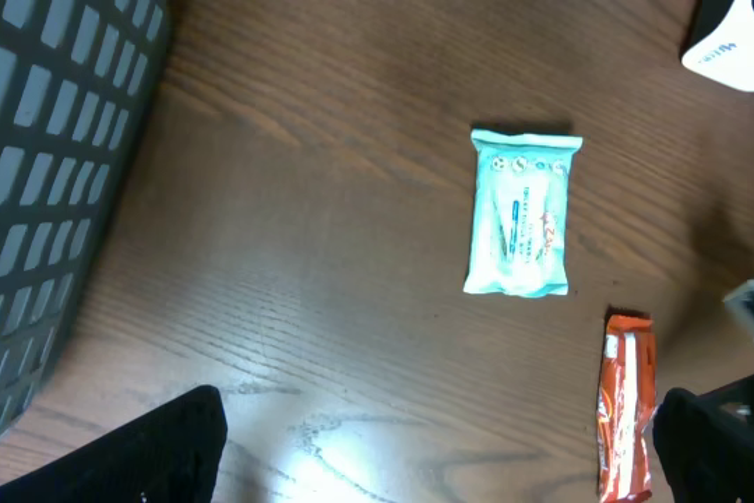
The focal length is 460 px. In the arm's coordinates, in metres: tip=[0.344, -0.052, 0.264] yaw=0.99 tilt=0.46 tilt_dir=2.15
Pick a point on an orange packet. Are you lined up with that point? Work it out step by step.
Orange packet: at (624, 412)
Where the gripper would land: (367, 280)
Offset right in the picture ≈ 0.230 m
Offset up in the picture ≈ -0.121 m
Picture right, in the arm's axes = (cos(yaw), sin(yaw)) = (cos(0.99), sin(0.99)) = (0.549, 0.836)
Picture up, in the arm's axes = (-sin(yaw), cos(yaw)) = (-0.836, 0.549)
Move = offset right × picture right + offset up × picture up = 0.230 × (0.549, 0.836) + (-0.121) × (-0.836, 0.549) = (0.227, 0.126) m
Target = tip + move = (0.344, -0.052) + (0.227, 0.126) = (0.571, 0.074) m
Distance to move = √(0.227² + 0.126²) = 0.260 m
Lined up (within 0.02 m)? 0.260 ≥ 0.02, so no
